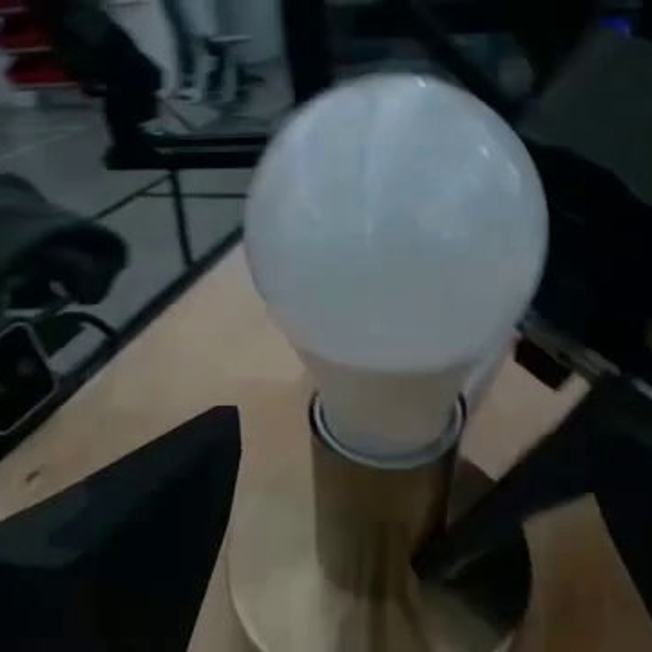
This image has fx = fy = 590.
Q: how much to nudge the hand left or right for the white lightbulb seen at (395, 236)
A: Left 0.4 centimetres
Q: Work out whether, in its camera frame, the gripper shifts up or down to point straight at the white lightbulb seen at (395, 236).
a) up
b) down
A: a
Q: Find the distance between the white lightbulb seen at (395, 236) and the camera.
a) 16.8 centimetres
b) 9.9 centimetres
c) 48.2 centimetres
d) 28.5 centimetres
A: b
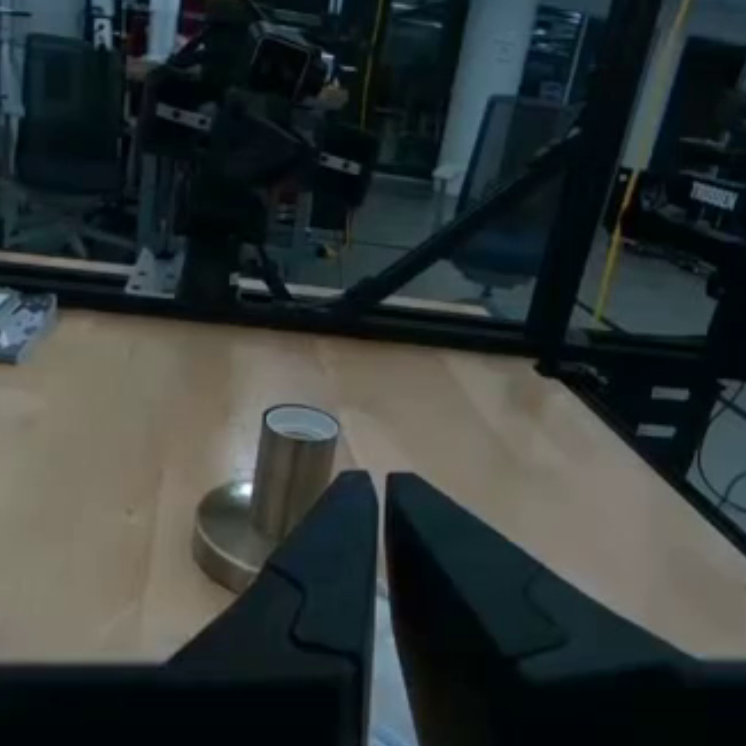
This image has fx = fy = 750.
Q: how much to nudge the hand left or right for the cylinder seen at (297, 460)
A: Left 1.7 centimetres
Q: Find the distance between the cylinder seen at (297, 460) and the camera.
a) 160.2 centimetres
b) 97.9 centimetres
c) 59.8 centimetres
d) 36.6 centimetres
A: d
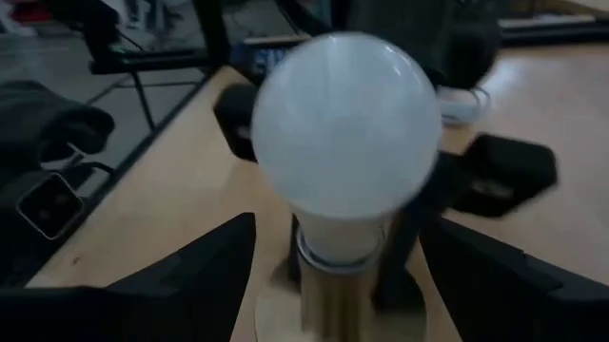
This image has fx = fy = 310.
Q: Find the distance between the bulb seen at (347, 133) and the camera.
a) 2.5 centimetres
b) 4.5 centimetres
c) 8.1 centimetres
d) 1.4 centimetres
A: c
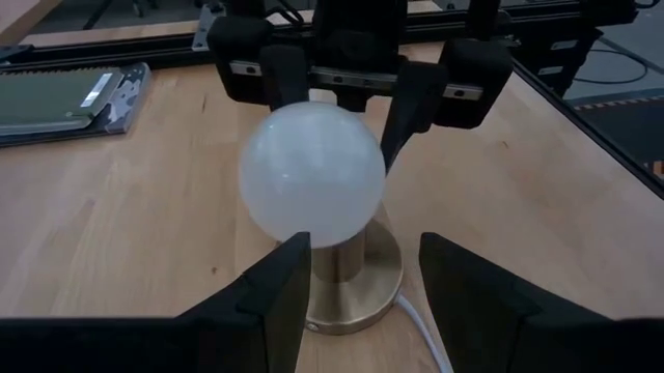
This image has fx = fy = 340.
Q: Find the distance between the globe seen at (312, 170) and the camera.
a) 7.5 centimetres
b) 12.9 centimetres
A: b
